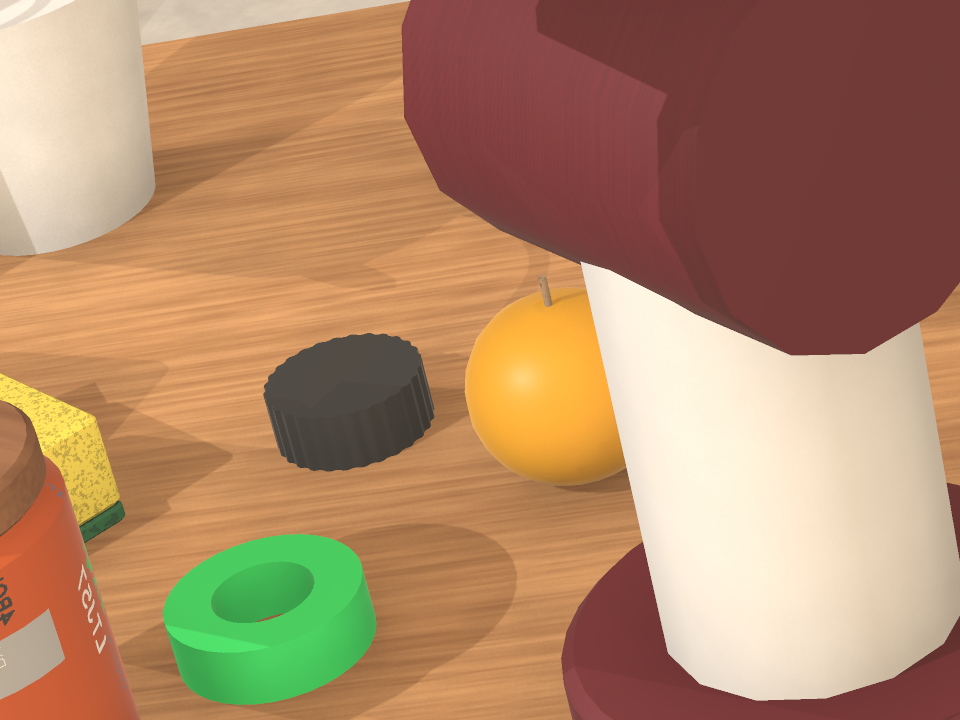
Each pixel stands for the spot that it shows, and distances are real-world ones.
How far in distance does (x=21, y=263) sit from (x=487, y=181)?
47.8 cm

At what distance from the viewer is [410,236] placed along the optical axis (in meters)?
1.242

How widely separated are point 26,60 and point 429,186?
0.516 feet

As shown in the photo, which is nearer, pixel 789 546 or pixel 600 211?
pixel 600 211

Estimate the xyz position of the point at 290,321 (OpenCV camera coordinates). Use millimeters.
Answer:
(-67, -14, 1204)

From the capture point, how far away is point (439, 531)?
106.1 centimetres

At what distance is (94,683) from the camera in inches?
37.24

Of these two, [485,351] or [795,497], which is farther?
[485,351]

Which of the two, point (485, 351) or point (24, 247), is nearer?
point (485, 351)

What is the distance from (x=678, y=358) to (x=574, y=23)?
0.091 meters

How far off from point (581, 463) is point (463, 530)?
0.046 meters

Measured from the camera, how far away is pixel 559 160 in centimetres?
81.1

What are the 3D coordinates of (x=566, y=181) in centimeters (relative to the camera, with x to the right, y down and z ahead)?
(2.1, -4.3, 81.0)

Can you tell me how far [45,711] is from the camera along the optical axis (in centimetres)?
93.2

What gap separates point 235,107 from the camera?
1.376 m

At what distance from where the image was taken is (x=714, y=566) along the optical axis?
87.1 cm

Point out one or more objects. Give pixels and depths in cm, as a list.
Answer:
- cap (349,402): 110.2 cm

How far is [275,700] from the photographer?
3.275 ft
